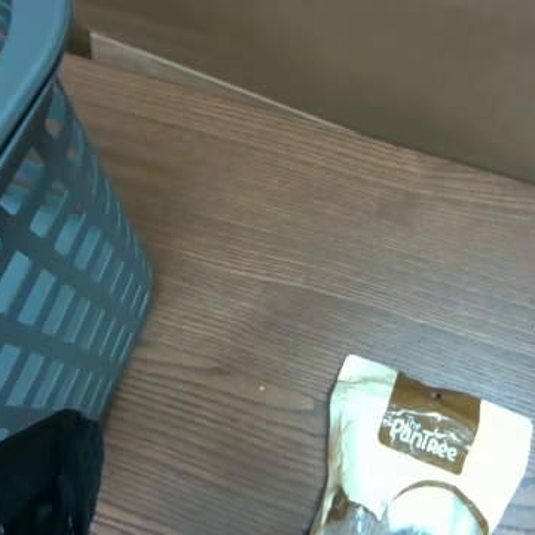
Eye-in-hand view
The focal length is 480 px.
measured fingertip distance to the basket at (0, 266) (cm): 15.9
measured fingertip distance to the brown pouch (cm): 28.9
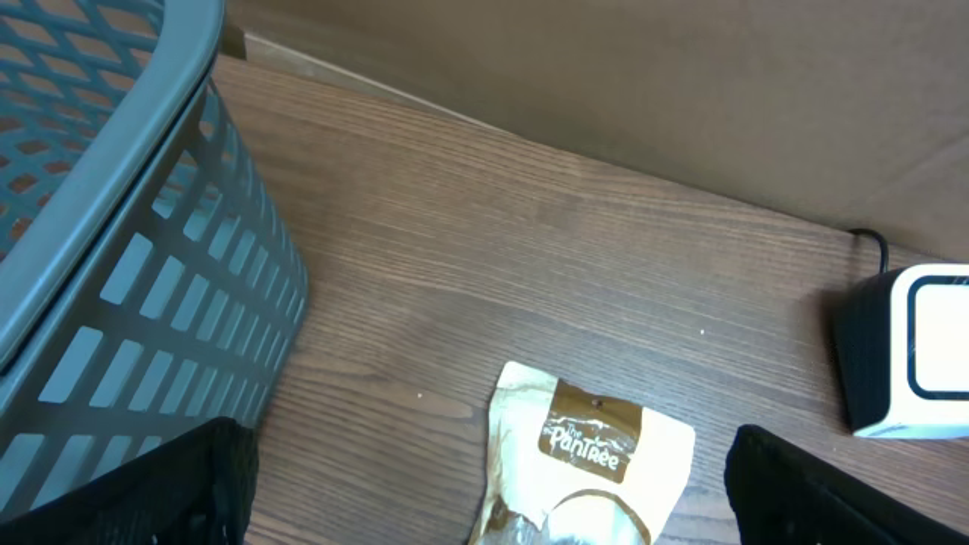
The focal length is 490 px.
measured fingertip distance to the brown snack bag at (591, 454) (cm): 28.9
